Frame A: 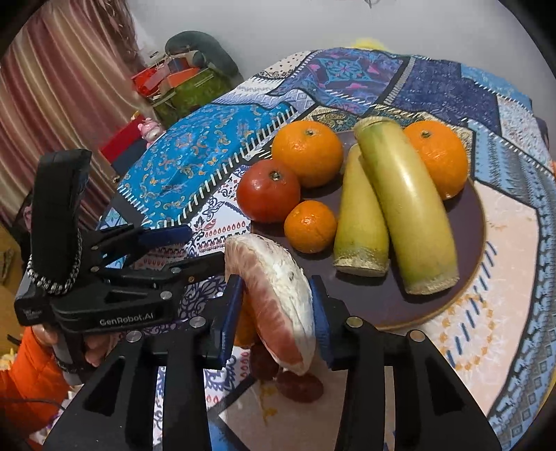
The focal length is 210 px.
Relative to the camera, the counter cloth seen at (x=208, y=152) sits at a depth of 27.2cm.
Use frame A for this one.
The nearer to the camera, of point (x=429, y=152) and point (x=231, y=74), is point (x=429, y=152).
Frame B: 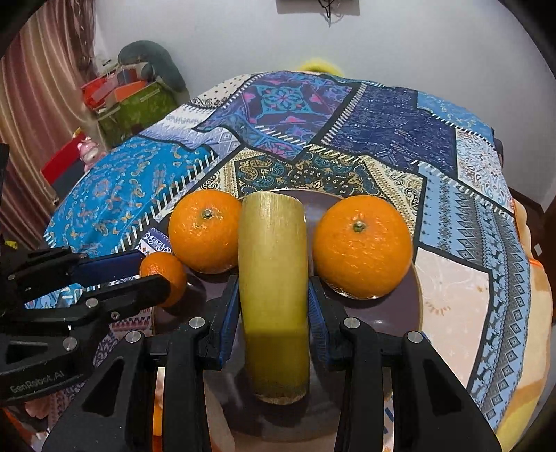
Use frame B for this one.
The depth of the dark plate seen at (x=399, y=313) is 11.8cm.
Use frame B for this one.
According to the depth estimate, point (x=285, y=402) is 8.8cm from the camera.
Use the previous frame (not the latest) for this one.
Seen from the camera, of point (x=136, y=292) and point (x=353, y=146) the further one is point (x=353, y=146).
